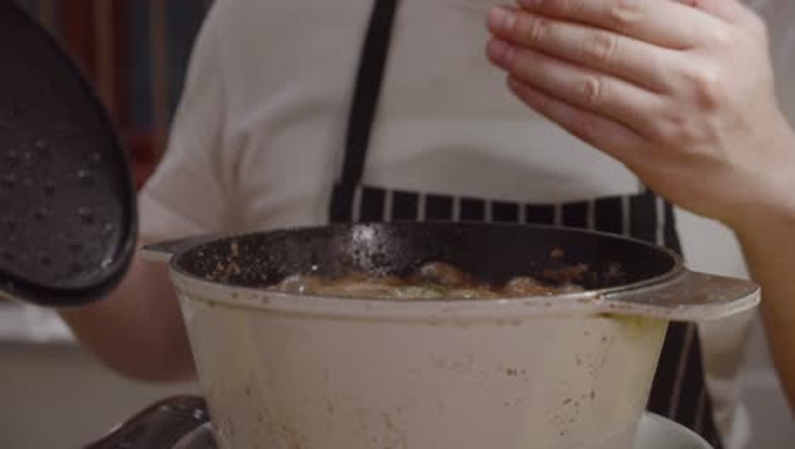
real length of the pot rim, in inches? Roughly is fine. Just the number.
9

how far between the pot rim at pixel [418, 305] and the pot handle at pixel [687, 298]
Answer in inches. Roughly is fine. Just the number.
5

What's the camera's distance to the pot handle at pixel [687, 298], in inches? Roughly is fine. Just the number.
27

